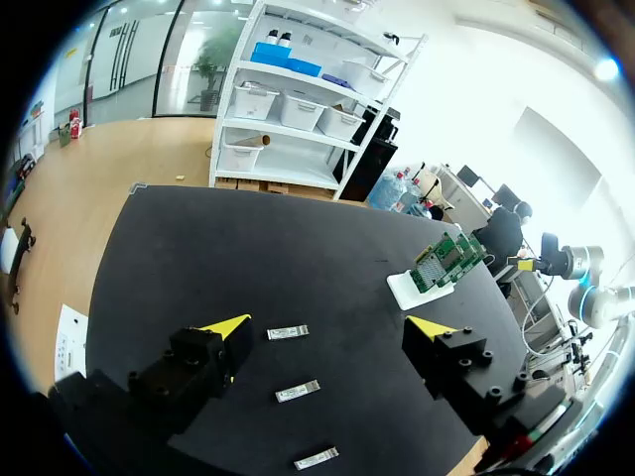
### Tell me how much more distant the surface at (391, 242) is than the surface at (283, 294).
21.4 centimeters.

### If I'm looking through this camera, how far away is the surface at (284, 230)?
38.7 centimeters.

### For this image, determine the depth of the surface at (342, 367).
25.6 centimeters.

### Who's farther from the camera here, the surface at (319, 337) or the surface at (289, 171)?
The surface at (289, 171).

### Compute the norm of the vector from the surface at (284, 230) to the surface at (391, 242).
27.6 centimeters.

### Estimate the camera's range to the surface at (487, 230).
157.6 centimeters.

### Give the 3D distance separating the surface at (289, 171) and the surface at (487, 230).
193.1 centimeters.

### I want to know how far the surface at (342, 367) is from the surface at (283, 294).
13.9 centimeters.

